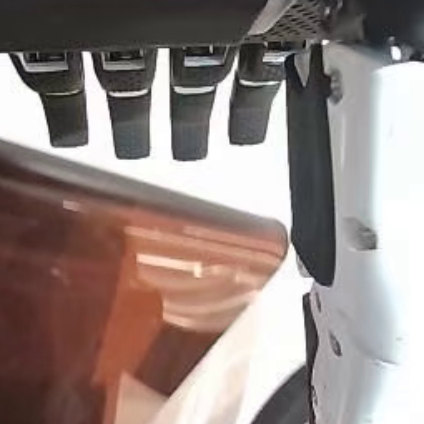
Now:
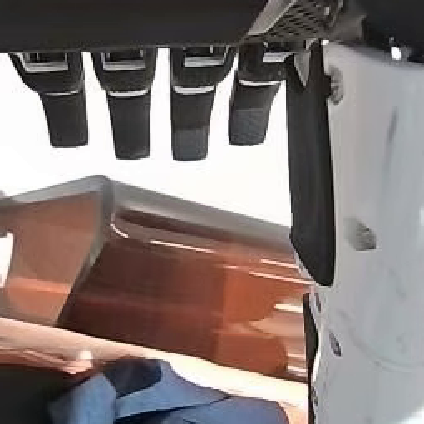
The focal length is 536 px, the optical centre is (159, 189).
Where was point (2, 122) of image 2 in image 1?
out of view
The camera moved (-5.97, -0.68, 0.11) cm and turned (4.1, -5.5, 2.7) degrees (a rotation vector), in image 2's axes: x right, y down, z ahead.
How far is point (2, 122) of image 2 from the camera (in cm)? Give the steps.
Same point in image 1: out of view, so can't triangulate
Depth by eye: about 62.4 cm
